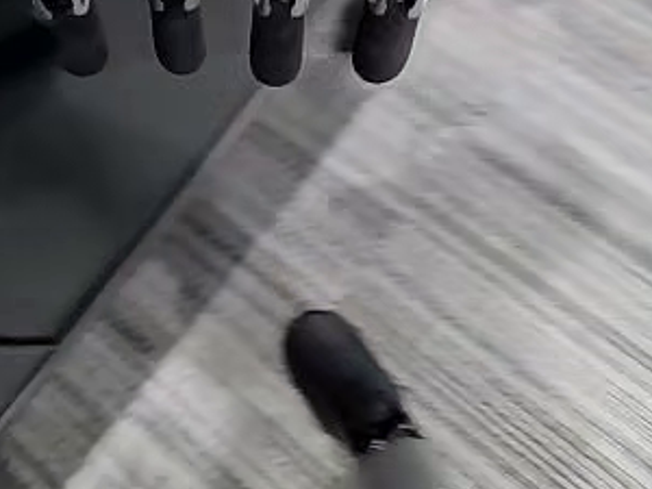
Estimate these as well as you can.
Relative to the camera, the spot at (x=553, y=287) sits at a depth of 24.0 in.
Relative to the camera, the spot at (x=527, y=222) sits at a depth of 24.5 in.
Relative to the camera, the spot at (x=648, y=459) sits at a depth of 23.0 in.
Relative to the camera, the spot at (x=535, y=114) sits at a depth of 25.3 in.
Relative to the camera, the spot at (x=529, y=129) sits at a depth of 25.2 in.
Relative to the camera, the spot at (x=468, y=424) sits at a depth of 23.1 in.
